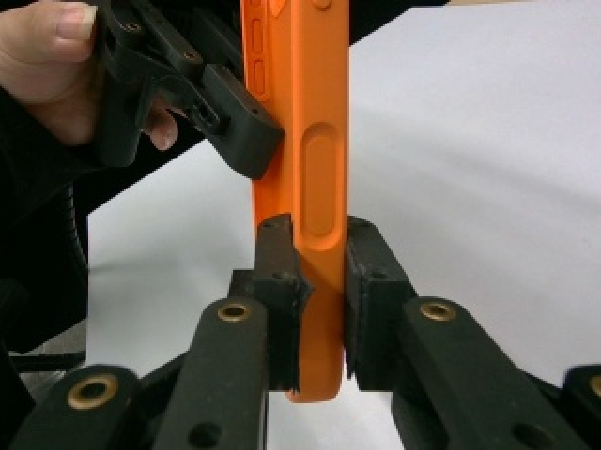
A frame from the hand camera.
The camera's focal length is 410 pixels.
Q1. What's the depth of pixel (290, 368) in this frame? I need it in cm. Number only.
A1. 7.9

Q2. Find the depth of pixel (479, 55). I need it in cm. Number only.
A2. 36.7

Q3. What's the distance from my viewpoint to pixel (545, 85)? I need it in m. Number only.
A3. 0.291

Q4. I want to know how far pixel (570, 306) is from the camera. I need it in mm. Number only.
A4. 168

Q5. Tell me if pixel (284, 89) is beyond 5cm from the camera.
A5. yes

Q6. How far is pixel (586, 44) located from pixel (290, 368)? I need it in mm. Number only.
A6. 351

